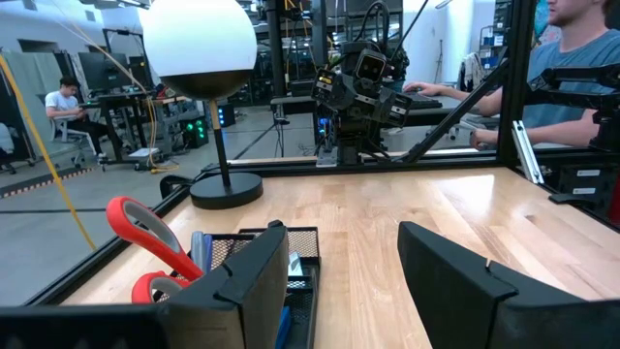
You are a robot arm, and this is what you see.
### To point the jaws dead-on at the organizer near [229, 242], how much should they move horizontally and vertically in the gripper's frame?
3.5 in left, then 4.0 in down.

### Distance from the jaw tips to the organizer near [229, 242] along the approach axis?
6.2 in.

